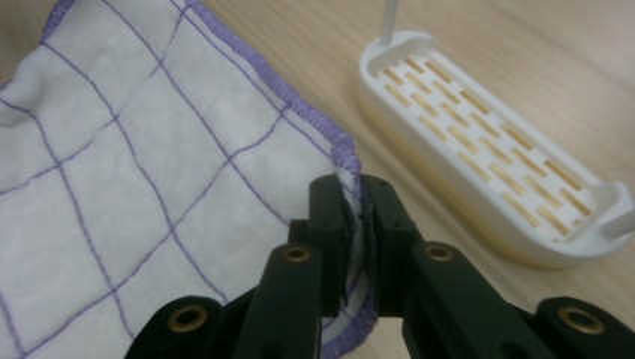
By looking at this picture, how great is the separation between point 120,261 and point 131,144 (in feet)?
0.218

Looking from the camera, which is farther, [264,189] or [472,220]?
[472,220]

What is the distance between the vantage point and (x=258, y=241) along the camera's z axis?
129mm

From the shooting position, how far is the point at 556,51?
239mm

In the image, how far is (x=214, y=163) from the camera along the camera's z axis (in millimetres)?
162

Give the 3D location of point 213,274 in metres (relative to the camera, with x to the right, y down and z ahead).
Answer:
(-0.042, 0.038, 0.131)

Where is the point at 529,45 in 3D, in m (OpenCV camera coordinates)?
(0.159, -0.100, 0.242)

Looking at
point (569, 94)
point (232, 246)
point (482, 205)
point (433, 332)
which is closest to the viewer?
point (433, 332)

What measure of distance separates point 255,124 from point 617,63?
26.3cm

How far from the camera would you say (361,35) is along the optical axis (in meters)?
0.248

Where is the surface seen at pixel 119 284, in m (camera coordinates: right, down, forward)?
(-0.094, 0.050, 0.153)

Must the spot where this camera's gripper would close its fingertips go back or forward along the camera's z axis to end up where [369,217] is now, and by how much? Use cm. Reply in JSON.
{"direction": "back", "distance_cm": 2.3}

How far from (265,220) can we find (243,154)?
1.52 inches

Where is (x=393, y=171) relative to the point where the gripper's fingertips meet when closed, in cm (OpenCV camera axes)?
(3.6, -1.1, 7.9)

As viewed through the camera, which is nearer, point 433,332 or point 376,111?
point 433,332

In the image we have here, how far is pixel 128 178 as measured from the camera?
0.590 feet

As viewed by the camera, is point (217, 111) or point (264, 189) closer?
point (264, 189)

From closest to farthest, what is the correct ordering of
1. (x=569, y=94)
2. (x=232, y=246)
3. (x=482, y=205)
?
(x=232, y=246)
(x=482, y=205)
(x=569, y=94)

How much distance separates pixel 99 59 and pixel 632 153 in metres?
0.334

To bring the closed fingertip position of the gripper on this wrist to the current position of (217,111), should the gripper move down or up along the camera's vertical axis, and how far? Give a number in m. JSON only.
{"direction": "up", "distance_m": 0.042}

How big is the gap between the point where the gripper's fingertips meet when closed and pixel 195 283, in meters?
0.071

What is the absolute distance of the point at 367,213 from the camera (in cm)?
9.1

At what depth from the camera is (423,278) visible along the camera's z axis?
0.063 m

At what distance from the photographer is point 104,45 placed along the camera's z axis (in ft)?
0.670

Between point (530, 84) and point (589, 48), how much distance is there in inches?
2.56

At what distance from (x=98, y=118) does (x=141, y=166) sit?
0.048m

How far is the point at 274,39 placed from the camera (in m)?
0.246
